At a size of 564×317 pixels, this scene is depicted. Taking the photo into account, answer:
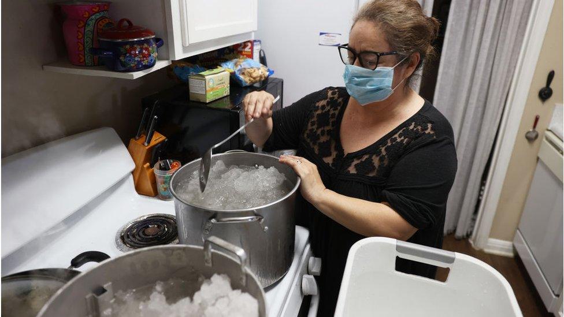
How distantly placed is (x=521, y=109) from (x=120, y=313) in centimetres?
217

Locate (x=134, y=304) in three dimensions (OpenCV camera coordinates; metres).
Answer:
(-0.24, 0.24, 0.59)

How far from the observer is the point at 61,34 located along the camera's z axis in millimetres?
1053

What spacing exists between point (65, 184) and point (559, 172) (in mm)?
2102

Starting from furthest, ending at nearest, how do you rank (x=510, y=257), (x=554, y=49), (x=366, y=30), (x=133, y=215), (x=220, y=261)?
1. (x=510, y=257)
2. (x=554, y=49)
3. (x=133, y=215)
4. (x=366, y=30)
5. (x=220, y=261)

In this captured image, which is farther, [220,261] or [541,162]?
[541,162]

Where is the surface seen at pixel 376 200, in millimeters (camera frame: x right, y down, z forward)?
(271, 119, 1037)

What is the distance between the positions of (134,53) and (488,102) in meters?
1.91

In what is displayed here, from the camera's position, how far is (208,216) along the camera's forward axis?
0.69 m

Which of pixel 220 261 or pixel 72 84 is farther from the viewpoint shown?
pixel 72 84

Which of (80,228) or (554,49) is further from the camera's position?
(554,49)

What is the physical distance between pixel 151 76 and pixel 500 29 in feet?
5.78

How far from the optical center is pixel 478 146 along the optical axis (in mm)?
2156

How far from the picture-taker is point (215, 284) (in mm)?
575

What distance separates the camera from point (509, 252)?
232 cm

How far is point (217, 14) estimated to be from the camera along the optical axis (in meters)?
1.29

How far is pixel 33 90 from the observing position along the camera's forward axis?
0.99 meters

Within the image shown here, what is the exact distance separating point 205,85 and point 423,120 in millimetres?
763

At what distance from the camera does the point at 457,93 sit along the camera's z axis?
2.08 m

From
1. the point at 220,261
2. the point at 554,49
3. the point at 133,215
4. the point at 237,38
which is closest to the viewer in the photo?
the point at 220,261

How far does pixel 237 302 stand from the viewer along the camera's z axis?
538 millimetres

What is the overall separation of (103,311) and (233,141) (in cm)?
84

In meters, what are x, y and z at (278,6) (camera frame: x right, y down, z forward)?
(-0.02, -0.77, 1.82)
